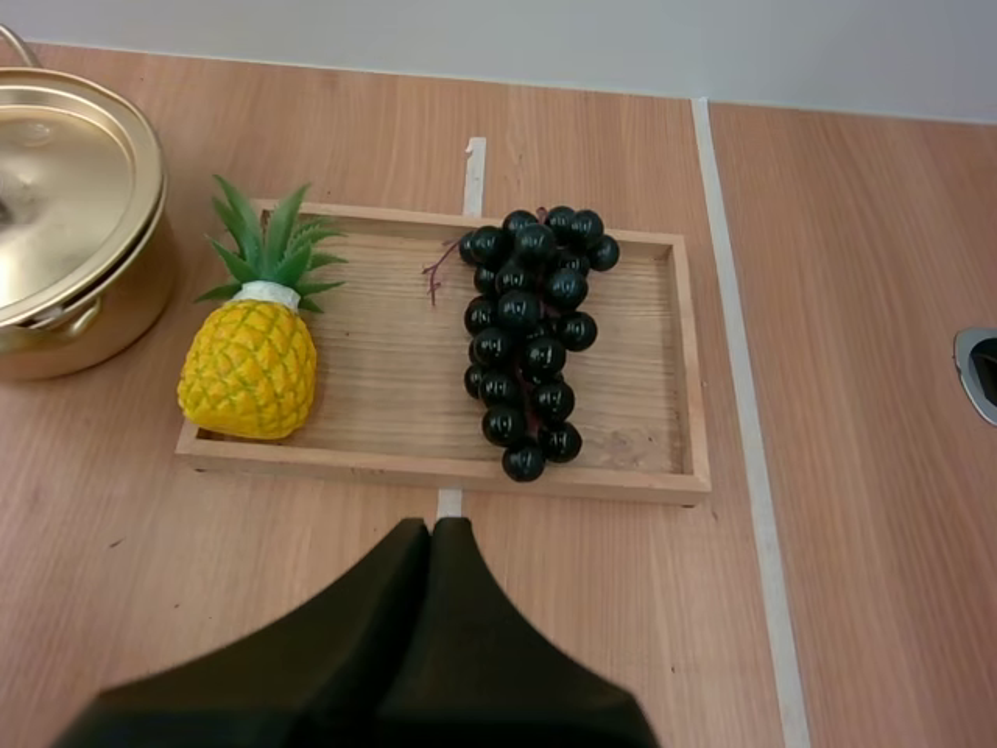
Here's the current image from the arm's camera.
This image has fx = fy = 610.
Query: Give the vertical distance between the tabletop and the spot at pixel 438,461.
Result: 2.2 centimetres.
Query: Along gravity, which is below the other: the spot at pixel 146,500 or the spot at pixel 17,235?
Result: The spot at pixel 146,500.
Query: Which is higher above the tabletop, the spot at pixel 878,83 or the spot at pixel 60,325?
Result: The spot at pixel 60,325.
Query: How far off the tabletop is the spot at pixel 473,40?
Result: 3.0 centimetres.
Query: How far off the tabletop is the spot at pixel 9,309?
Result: 7.6 centimetres.
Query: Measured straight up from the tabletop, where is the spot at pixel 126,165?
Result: 6.9 centimetres.
